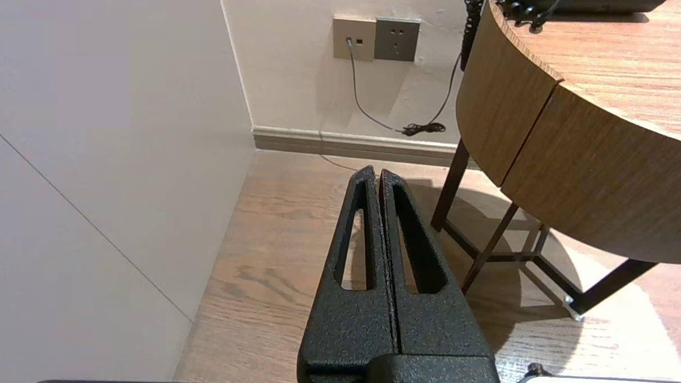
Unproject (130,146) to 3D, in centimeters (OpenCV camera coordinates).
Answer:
(-30.5, -6.6, 54.0)

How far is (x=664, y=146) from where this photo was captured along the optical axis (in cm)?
28.4

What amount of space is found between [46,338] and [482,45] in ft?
1.978

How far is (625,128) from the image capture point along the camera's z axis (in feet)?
0.956

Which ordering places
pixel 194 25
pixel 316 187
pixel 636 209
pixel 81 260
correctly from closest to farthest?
1. pixel 636 209
2. pixel 81 260
3. pixel 194 25
4. pixel 316 187

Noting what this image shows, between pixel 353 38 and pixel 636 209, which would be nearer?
pixel 636 209

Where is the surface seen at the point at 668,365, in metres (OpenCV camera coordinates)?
(0.637, 0.338, 0.700)

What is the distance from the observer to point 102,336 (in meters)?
0.535

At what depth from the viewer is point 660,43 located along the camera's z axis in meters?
0.350

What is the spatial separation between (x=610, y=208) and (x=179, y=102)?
639 mm

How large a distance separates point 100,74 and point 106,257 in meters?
0.248

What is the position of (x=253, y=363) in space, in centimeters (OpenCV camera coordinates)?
(-17.3, 34.2, 73.5)

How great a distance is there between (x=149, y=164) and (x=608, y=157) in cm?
60.1

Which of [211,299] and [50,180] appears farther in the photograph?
[211,299]

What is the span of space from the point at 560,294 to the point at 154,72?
2.974ft

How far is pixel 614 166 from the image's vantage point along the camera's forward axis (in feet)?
1.044

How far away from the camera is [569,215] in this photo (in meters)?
0.383

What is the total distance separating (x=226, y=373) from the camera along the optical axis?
0.728 meters

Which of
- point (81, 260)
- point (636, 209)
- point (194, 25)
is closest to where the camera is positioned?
point (636, 209)

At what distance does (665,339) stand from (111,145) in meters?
1.053

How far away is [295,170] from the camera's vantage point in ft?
3.287

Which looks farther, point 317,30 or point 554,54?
point 317,30

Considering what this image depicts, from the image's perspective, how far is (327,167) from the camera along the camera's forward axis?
100.4 centimetres
